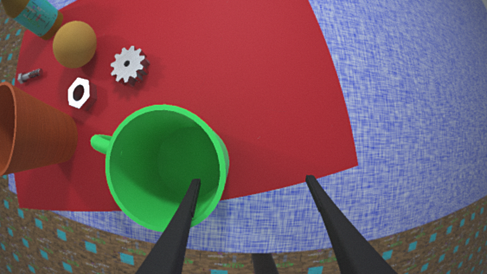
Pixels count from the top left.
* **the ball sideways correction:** 7.2 inches left
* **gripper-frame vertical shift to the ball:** 3.7 inches up
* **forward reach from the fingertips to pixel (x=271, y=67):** 4.3 inches
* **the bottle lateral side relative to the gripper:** left
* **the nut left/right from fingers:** 7.8 inches left
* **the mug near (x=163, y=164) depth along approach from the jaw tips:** 2.2 inches
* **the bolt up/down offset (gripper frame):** 2.6 inches up
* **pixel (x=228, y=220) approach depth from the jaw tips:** 1.3 inches
